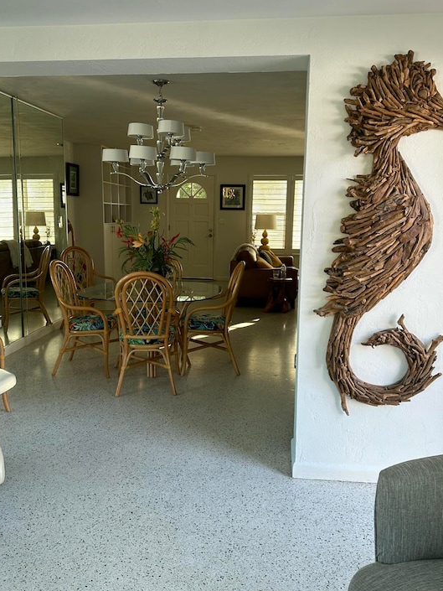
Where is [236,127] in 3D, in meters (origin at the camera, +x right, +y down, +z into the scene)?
(0.18, -2.07, 6.32)

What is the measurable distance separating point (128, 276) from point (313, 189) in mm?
1698

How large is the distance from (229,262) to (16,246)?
5.57m

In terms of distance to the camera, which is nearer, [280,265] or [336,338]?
[336,338]

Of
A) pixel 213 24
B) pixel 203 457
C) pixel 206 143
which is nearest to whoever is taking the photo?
pixel 213 24

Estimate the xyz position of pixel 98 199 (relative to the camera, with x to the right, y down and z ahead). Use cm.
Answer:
(-199, -156, 824)

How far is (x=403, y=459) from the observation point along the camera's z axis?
9.29 ft

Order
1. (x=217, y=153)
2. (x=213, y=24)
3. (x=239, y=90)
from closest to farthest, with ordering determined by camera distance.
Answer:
(x=213, y=24) → (x=239, y=90) → (x=217, y=153)

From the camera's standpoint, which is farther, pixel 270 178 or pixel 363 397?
pixel 270 178

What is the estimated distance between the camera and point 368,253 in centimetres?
261

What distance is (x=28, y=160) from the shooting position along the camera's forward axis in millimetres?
5363

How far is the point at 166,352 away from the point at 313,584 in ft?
7.46

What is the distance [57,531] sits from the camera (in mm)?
2364

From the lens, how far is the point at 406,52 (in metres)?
2.53

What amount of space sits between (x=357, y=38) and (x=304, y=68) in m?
0.32

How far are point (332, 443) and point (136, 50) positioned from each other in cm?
235

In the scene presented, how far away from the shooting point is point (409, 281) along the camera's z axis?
2.67 meters

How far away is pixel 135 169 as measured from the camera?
1025 centimetres

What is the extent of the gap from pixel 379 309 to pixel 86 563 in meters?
1.82

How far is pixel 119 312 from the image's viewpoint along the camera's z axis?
3944 millimetres

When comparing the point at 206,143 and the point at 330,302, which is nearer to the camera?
the point at 330,302

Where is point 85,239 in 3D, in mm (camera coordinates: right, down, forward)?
(-2221, -919, 8333)

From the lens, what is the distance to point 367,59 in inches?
100
